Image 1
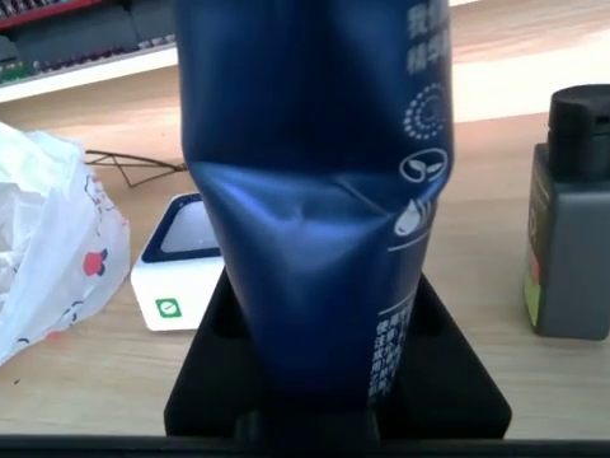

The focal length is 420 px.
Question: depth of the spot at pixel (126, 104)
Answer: 63.9 centimetres

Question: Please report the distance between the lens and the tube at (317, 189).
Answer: 5.1 centimetres

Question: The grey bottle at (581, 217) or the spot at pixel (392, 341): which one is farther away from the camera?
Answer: The grey bottle at (581, 217)

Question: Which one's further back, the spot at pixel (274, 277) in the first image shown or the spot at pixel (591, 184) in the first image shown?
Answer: The spot at pixel (591, 184) in the first image shown

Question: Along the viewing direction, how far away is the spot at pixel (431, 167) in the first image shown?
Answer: 5.1 centimetres

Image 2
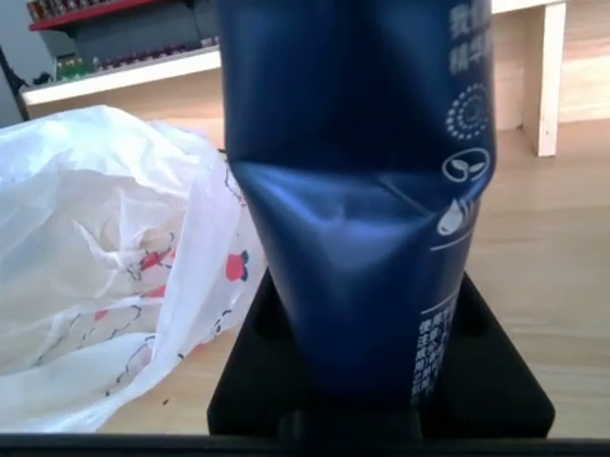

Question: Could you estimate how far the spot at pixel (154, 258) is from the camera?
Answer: 43.5 centimetres

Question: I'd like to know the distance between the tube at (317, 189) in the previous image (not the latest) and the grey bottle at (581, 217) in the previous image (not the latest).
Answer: 20.7 centimetres

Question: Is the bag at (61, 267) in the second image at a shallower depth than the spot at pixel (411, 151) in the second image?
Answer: No

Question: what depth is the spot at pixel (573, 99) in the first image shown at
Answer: 20.4 centimetres

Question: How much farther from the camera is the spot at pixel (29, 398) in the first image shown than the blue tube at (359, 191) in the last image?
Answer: 24.1 centimetres

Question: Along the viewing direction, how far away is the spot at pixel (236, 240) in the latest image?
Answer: 33.3 centimetres

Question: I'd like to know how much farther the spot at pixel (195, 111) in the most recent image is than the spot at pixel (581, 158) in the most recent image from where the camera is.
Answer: 20.3 centimetres

